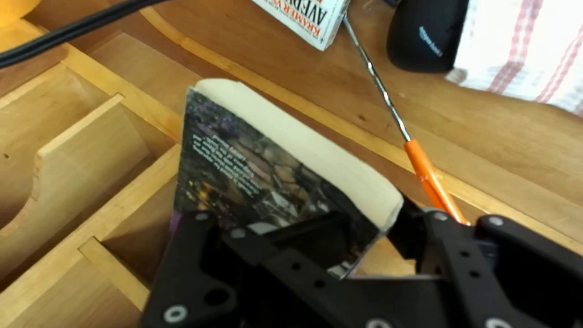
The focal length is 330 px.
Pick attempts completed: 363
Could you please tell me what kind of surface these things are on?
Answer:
A wooden surface, like a desk.
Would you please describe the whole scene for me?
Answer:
A black gripper is in front of a thick paperback book, above a wooden surface with open wooden compartments on the left. Behind it are a tool with a twisted metal shaft, part of another book, a black object that looks like a computer mouse, and a white cloth with reddish stripes. A black cable and part of something orange-yellow are at the upper left.
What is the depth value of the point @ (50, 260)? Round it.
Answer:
Around 18 centimeters.
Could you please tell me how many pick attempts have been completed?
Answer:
363 pick attempts.
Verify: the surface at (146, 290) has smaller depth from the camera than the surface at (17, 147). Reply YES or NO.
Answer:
YES.
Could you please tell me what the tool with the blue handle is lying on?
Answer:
The handle is orange, and it's on wood.
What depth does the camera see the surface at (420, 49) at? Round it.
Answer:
Around 22 centimeters.
